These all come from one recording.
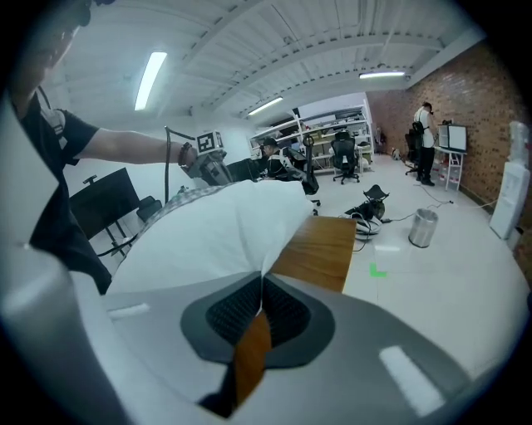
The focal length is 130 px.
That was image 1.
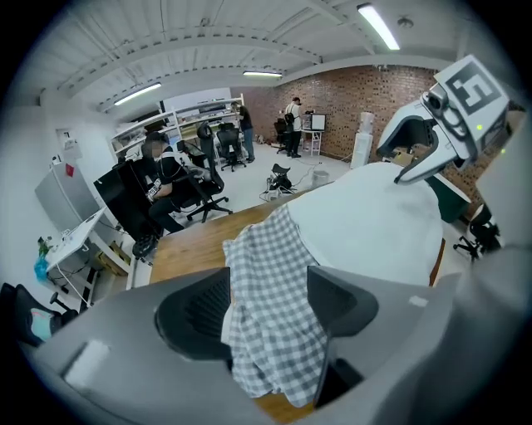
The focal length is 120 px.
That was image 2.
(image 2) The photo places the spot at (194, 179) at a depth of 1.1 meters.
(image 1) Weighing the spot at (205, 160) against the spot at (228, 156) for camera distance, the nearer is the spot at (205, 160).
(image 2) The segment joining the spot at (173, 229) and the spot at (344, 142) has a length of 3.7 meters.
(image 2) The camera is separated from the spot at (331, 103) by 2.4 meters.
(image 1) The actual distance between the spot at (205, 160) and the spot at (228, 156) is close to 3.4 meters.
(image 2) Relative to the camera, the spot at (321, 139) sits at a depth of 3.0 meters.
